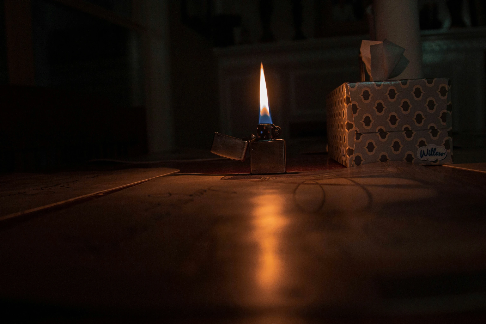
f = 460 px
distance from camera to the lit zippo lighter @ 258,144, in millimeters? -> approx. 478 mm
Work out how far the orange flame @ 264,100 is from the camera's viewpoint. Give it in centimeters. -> approx. 48.8 cm
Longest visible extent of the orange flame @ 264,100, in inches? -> approx. 2.6 in
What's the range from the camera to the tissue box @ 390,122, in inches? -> approx. 20.6 in
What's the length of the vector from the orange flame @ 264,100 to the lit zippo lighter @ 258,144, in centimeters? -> approx. 4.9 cm
